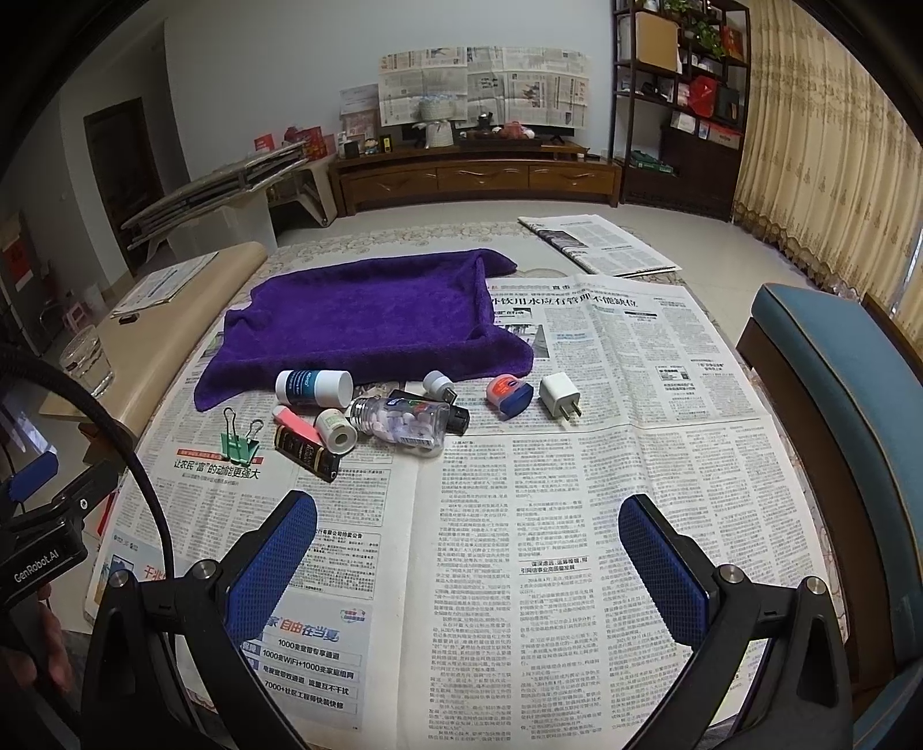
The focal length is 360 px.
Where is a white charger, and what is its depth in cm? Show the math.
Position in the image: (559, 392)
Edge pixels: (551, 374), (570, 418)
Apparent span = √((570 − 551)² + (418 − 374)²) = 48 px
True span ≈ 4.4 cm
Depth = focal length × true span ÷ apparent span = 360 × 4.4 ÷ 48 = 33.0 cm
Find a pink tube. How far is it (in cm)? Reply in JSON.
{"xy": [283, 415], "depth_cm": 31.7}
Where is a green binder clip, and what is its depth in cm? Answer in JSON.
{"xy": [238, 452], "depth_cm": 29.9}
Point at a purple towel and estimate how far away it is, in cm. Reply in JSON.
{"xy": [379, 318], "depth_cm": 42.6}
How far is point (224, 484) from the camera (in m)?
0.277
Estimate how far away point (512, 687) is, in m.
0.168
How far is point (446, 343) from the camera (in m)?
0.334
